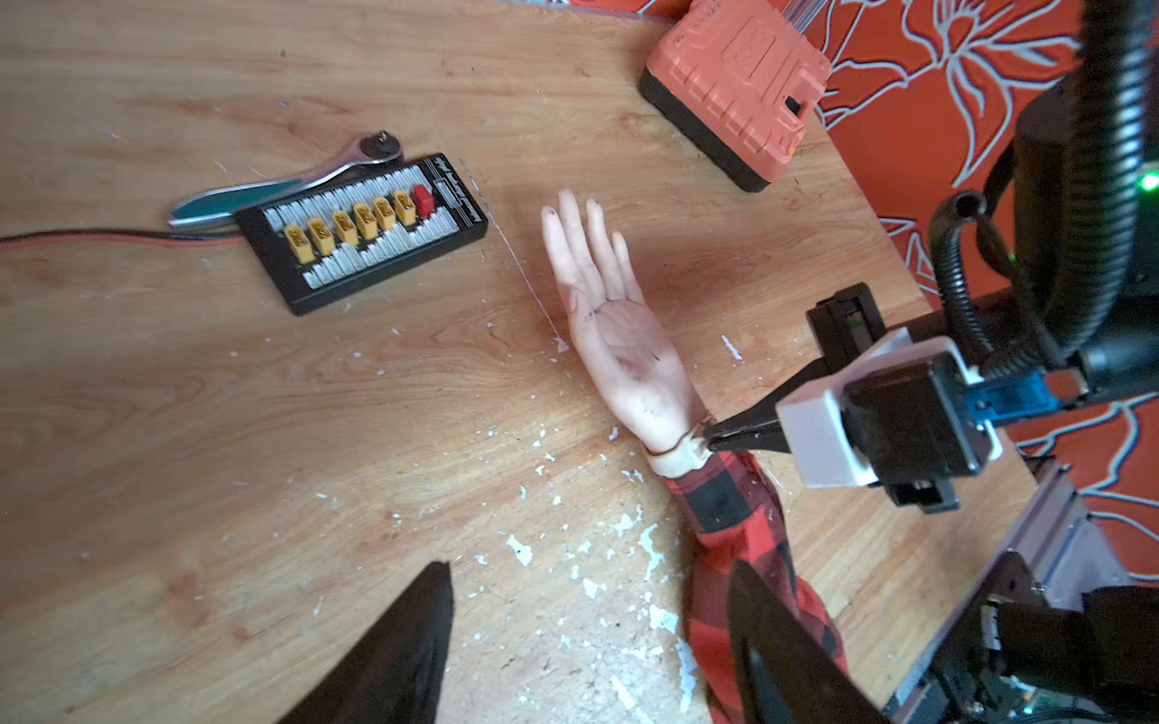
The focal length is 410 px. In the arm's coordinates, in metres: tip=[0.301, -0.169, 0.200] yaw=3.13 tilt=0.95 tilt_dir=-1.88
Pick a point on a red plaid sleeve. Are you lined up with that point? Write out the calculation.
Red plaid sleeve: at (726, 496)
Where the gripper would land if lowered vertically: (475, 559)
Gap right in the image ≈ 0.146 m
Gap up in the image ≈ 0.034 m
Image right, in the arm's axes = (cos(yaw), sin(yaw)) = (cos(3.13), sin(3.13)) = (-1.000, 0.012)
Image up, in the arm's axes = (-sin(yaw), cos(yaw)) = (-0.012, -1.000)
Move = gap right * image right + gap up * image up = 0.146 * (-1.000, 0.012) + 0.034 * (-0.012, -1.000) = (-0.146, -0.032) m
Goal = tip + move = (0.301, -0.169) + (-0.146, -0.032) = (0.155, -0.201) m
Distance to move = sqrt((-0.146)^2 + (-0.032)^2) = 0.149 m
Lined up (within 0.02 m)? 0.149 >= 0.02, so no
